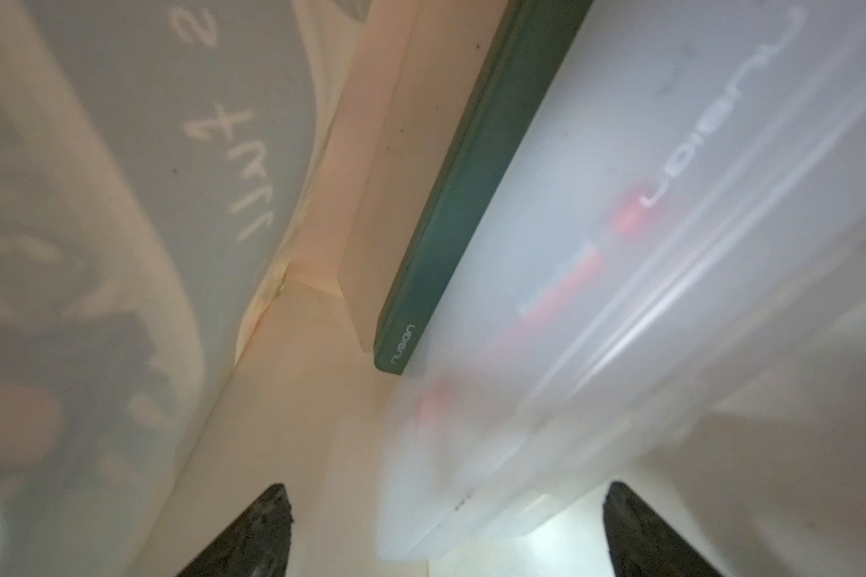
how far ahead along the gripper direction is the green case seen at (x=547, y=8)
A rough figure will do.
2 in from the fingertips.
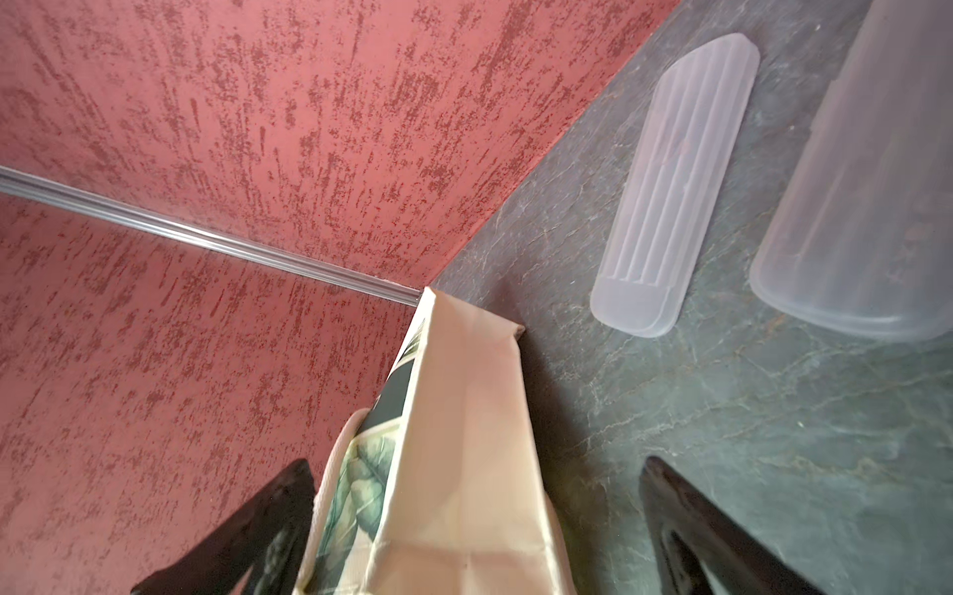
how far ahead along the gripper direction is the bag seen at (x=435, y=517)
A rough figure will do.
3 in from the fingertips.
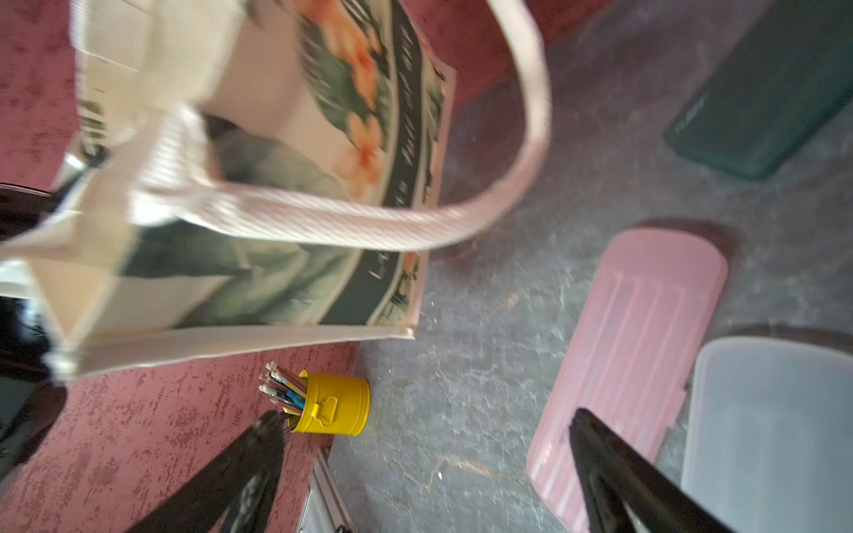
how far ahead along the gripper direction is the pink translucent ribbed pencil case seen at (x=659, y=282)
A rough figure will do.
5 in from the fingertips.
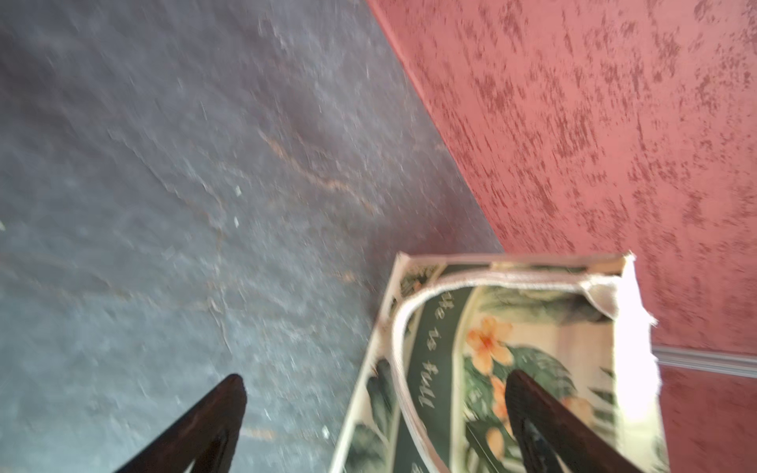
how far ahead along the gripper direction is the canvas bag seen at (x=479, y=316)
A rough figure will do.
5 in from the fingertips.
